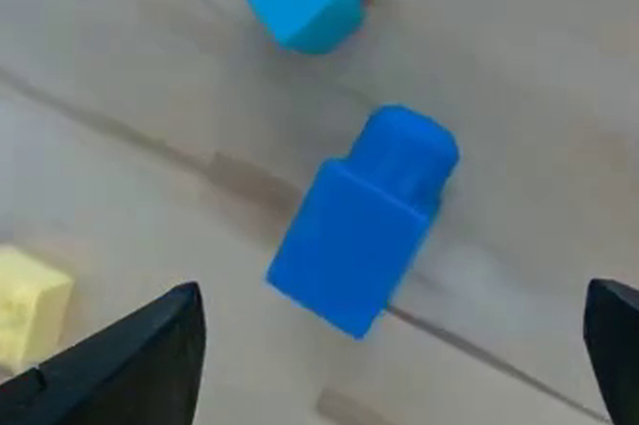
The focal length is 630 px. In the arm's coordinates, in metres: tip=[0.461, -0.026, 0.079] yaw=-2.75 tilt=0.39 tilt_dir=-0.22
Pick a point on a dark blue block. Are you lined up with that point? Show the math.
Dark blue block: at (360, 220)
Where the gripper would land: (471, 238)
Error right in the picture ≈ -0.023 m
Error up in the picture ≈ 0.010 m
Picture right, in the arm's axes = (cos(yaw), sin(yaw)) = (cos(-2.75), sin(-2.75)) = (-0.924, -0.382)
Picture up, in the arm's axes = (-sin(yaw), cos(yaw)) = (0.382, -0.924)
Move = error right × picture right + error up × picture up = -0.023 × (-0.924, -0.382) + 0.010 × (0.382, -0.924) = (0.025, 0.000) m
Target = tip + move = (0.461, -0.026) + (0.025, 0.000) = (0.486, -0.026) m
Distance to move = √(0.025² + 0.000²) = 0.025 m
Lined up (within 0.02 m)? 0.025 ≥ 0.02, so no
